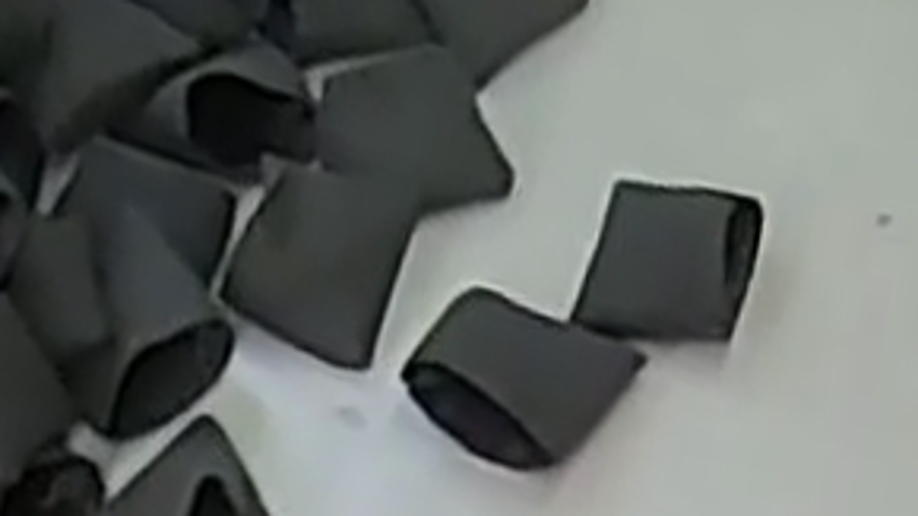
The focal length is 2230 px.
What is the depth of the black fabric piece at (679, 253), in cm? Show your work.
Edge pixels: (588, 264), (756, 263)
Real size ≈ 3.7 cm
Size in the image = √((756 - 588)² + (264 - 263)²) = 168 px
Depth = focal length × real size / size in the image = 2230 × 3.7 / 168 = 49.1 cm
